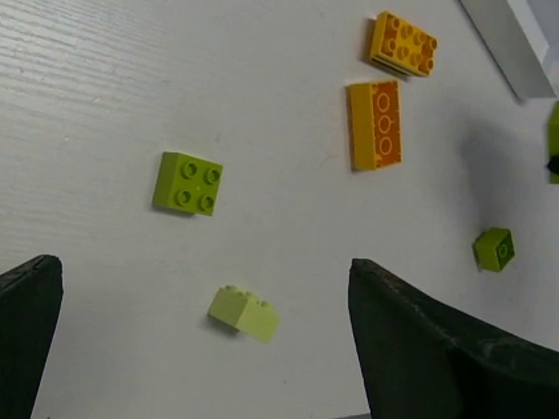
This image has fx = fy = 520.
fingertips nearer the lime-green brick seen at (238, 308) or the orange lego seen at (373, 100): the lime-green brick
